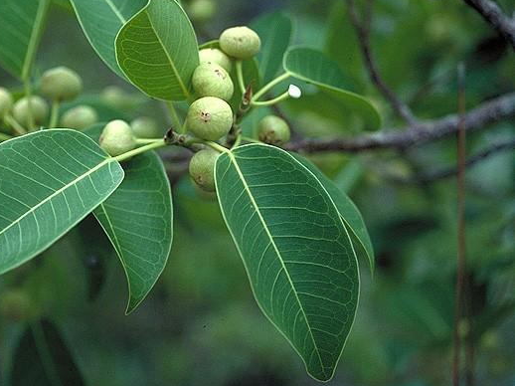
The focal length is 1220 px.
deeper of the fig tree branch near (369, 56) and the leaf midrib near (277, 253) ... The fig tree branch.
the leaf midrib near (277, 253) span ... 6 centimeters.
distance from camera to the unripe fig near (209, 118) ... 32 centimeters.
